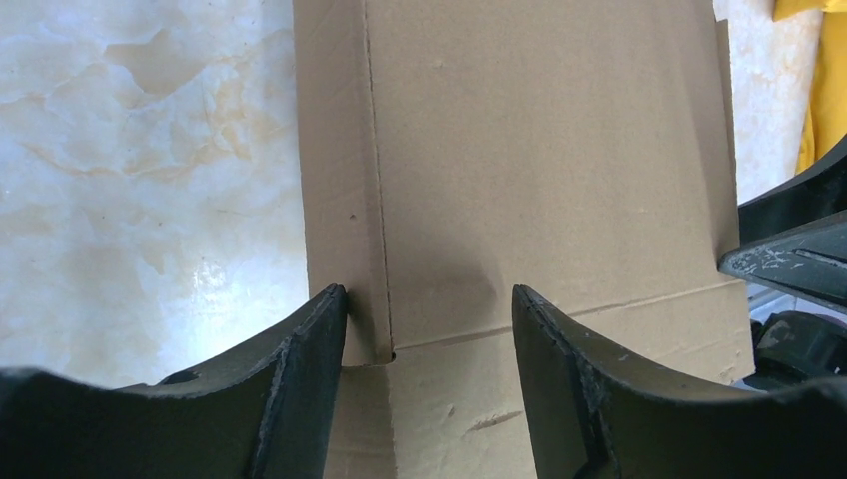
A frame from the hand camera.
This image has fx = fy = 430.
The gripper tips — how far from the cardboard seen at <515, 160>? 6.3 cm in a straight line.
